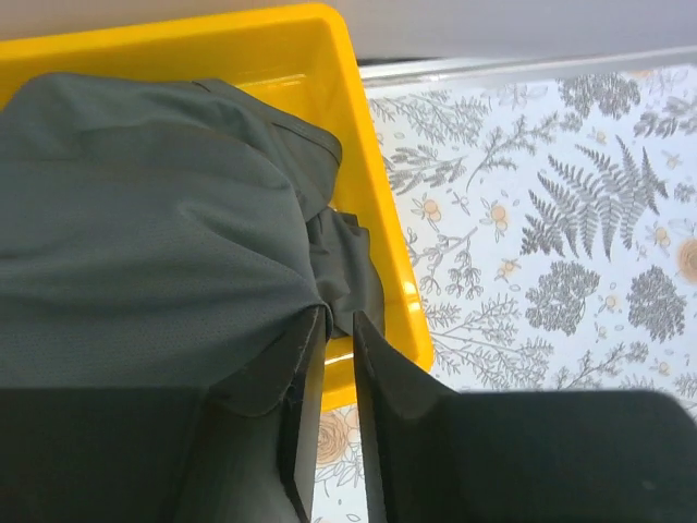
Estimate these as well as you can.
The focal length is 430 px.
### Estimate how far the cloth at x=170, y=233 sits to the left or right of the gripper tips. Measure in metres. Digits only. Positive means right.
-0.059

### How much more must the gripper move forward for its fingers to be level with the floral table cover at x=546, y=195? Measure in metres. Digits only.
0.190

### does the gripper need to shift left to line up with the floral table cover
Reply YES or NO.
NO

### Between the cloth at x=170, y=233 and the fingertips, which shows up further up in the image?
the cloth at x=170, y=233

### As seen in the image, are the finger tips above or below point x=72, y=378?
above

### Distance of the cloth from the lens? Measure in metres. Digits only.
0.150

